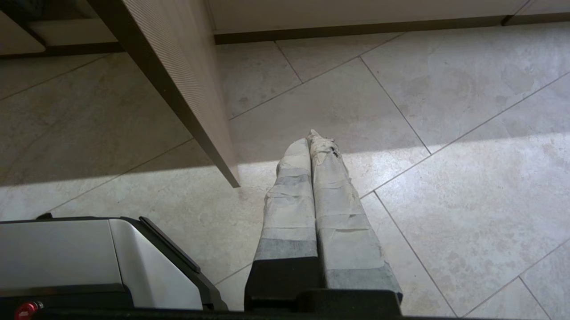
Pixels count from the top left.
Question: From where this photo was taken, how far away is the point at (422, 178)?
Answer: Around 0.745m

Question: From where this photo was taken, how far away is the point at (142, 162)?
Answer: Around 0.720m

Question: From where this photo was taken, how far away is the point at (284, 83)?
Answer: Around 0.801m

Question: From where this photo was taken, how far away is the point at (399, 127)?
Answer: Around 0.781m

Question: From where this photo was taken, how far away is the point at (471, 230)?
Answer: Around 0.715m

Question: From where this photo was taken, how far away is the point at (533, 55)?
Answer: Around 0.871m

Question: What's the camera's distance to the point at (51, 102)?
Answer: Around 0.756m

